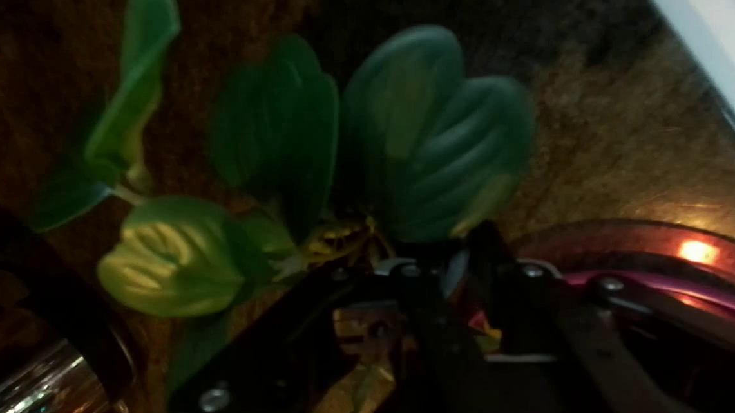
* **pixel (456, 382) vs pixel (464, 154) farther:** pixel (464, 154)
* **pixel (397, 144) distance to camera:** 13.7 centimeters
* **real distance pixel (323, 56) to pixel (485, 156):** 12.8 centimeters
